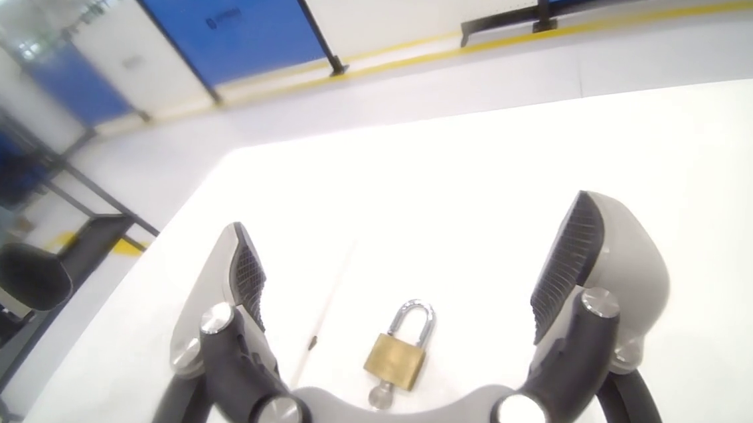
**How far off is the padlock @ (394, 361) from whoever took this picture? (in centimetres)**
26.4 cm.

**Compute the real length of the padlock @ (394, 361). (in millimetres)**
75 mm.

